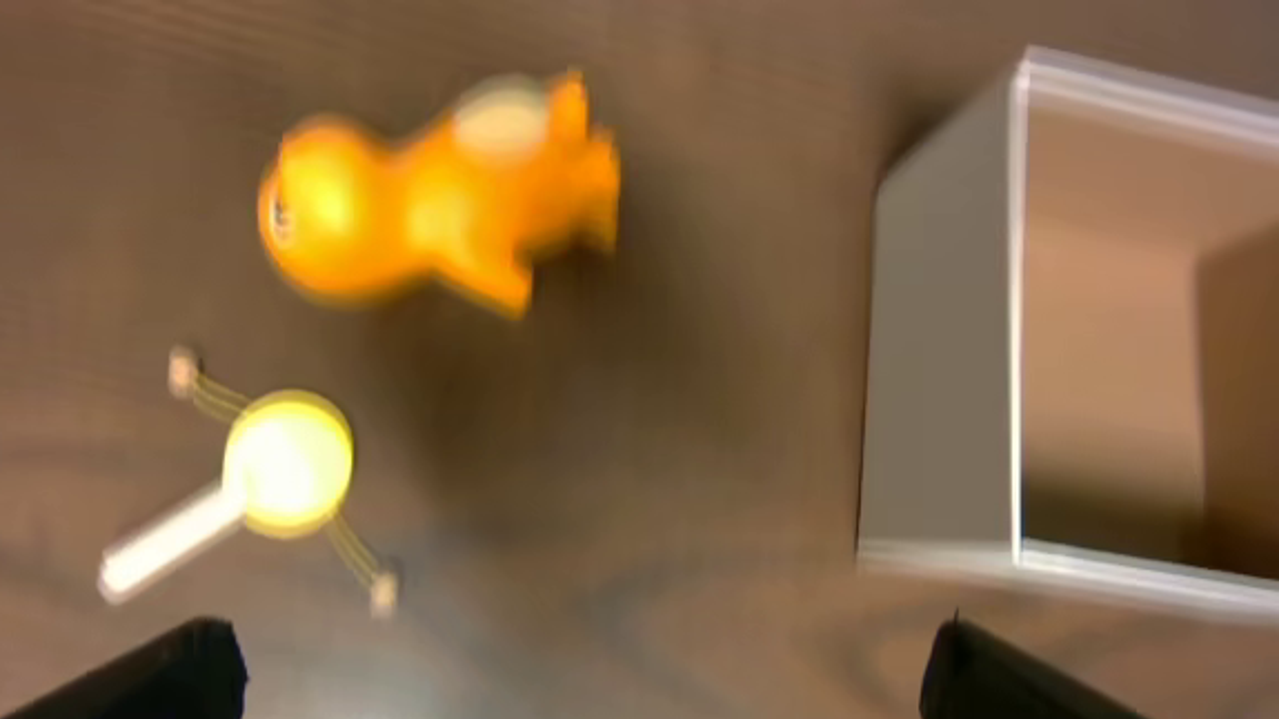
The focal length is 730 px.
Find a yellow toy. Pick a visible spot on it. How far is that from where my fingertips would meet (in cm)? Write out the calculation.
Where the fingertips would meet: pixel (564, 657), depth ≈ 9.5 cm
Yellow toy: pixel (381, 219), depth ≈ 26.5 cm
Forward = object depth − fingertip depth = 26.5 − 9.5 = 17.0 cm
Right of the fingertips ≈ -6.9 cm
Down from the fingertips ≈ -10.1 cm
Distance = √(forward² + right² + down²) = √(17.0² + (-6.9)² + (-10.1)²) = 20.9 cm
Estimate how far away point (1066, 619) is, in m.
0.334
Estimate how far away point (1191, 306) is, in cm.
37.4
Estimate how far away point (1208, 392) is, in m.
0.361
